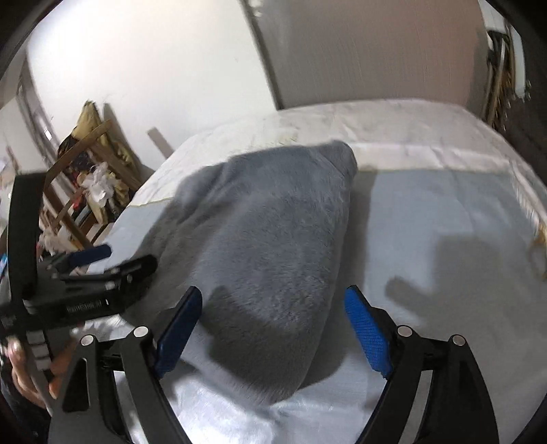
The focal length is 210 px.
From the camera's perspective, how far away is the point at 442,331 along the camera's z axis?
11.8 centimetres

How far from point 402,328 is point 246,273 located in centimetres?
10.2

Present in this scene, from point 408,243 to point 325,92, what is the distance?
0.58m

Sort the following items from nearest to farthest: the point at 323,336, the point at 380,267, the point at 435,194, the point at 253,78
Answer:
the point at 323,336, the point at 380,267, the point at 435,194, the point at 253,78

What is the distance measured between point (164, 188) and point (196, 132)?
15.09 inches

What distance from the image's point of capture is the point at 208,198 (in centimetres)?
21.5

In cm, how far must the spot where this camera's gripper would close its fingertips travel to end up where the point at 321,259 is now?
3.7

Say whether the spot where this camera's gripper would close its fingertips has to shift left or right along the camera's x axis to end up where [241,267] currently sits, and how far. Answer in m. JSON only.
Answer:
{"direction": "left", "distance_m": 0.025}

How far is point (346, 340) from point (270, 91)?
676 mm

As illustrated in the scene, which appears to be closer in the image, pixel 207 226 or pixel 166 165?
pixel 207 226

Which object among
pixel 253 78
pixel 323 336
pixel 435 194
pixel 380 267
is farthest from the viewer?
pixel 253 78

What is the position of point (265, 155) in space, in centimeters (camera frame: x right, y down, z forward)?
(-1.1, -8.7, 22.5)

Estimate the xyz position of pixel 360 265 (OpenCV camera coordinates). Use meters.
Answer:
(0.081, 0.031, 0.189)

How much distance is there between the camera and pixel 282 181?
19.6 cm

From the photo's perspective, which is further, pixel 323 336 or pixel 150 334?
pixel 323 336

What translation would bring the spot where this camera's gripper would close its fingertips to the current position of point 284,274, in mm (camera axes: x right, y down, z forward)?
(5, -10, 6)

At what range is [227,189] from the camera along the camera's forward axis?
21.3cm

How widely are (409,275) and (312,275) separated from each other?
0.10 meters

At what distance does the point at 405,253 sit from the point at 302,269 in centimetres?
11.9

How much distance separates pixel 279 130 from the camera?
480 mm

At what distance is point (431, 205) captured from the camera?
0.665ft

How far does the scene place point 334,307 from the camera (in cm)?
16.6

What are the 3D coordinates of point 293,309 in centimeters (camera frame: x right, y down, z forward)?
(1.1, 4.5, 11.9)

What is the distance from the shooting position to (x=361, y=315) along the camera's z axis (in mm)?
90

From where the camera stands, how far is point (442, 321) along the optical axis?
0.12m

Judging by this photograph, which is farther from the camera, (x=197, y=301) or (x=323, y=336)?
(x=323, y=336)

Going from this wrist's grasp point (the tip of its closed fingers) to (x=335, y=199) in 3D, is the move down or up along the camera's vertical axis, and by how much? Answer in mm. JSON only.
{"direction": "up", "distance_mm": 64}
